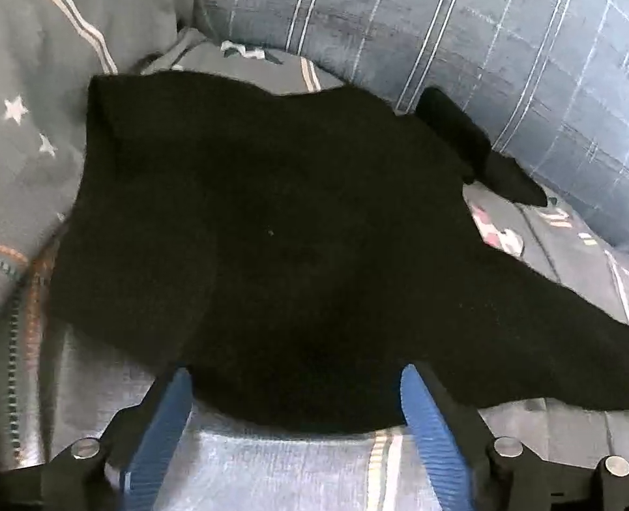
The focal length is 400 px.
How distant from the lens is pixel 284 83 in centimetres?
39.0

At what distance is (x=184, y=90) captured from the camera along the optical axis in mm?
259

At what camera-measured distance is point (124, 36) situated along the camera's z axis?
286 millimetres

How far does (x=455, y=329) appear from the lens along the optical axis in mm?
248

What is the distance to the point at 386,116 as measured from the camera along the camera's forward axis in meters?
0.356

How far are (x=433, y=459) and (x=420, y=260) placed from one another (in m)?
0.194

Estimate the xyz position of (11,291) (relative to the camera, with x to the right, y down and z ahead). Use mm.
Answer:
(-138, 16, 146)

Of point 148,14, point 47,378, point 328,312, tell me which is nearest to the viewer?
point 47,378

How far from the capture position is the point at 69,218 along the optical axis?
193 millimetres

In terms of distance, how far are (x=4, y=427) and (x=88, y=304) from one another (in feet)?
0.232

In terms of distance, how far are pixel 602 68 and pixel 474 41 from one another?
0.234 m

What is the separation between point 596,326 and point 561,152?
1.036 ft

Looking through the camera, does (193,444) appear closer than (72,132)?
Yes

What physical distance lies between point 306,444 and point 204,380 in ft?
0.196

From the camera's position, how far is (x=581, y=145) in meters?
0.512

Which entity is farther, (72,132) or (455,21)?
(455,21)

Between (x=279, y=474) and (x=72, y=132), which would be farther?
(x=72, y=132)

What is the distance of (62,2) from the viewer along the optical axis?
21.4 centimetres

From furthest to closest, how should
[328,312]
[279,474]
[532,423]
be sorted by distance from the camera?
[532,423] → [328,312] → [279,474]

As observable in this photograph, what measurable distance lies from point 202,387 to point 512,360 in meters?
0.209

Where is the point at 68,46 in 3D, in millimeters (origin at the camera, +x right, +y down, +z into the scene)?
(-172, -150, 219)

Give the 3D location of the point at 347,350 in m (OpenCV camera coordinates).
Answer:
(0.017, 0.049, 0.205)

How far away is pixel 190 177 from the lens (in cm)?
22.8
